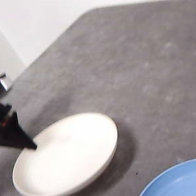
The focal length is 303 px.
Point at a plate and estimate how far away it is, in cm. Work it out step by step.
Pixel: (66, 153)
Opposite edges: (18, 191), (114, 123)
Apparent size = sqrt((114 - 18)^2 + (191 - 123)^2) = 118 px
True size: about 19.9 cm
Distance from the camera = focal length * true size / apparent size = 303 * 19.9 / 118 = 51.1 cm
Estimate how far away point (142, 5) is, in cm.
86.7
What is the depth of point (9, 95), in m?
0.84
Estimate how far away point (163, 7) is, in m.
0.80
